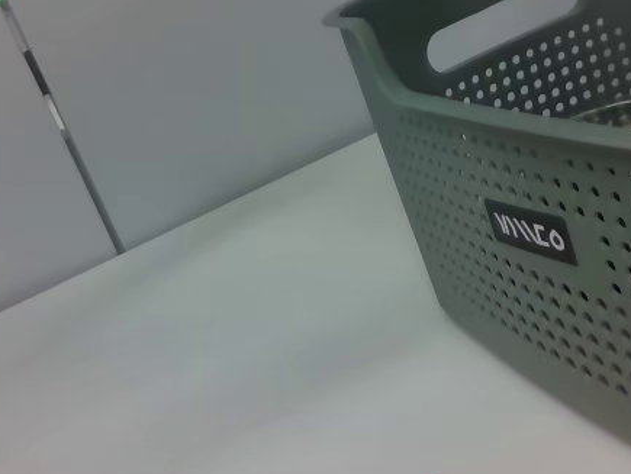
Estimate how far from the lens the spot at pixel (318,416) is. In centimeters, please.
About 49.9 centimeters
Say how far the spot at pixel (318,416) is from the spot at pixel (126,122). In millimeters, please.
About 463 millimeters
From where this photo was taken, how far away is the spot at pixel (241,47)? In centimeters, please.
About 88.0 centimeters
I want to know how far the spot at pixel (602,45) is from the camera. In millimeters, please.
About 568 millimeters
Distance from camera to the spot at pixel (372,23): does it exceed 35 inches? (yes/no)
No
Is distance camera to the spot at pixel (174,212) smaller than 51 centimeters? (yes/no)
No
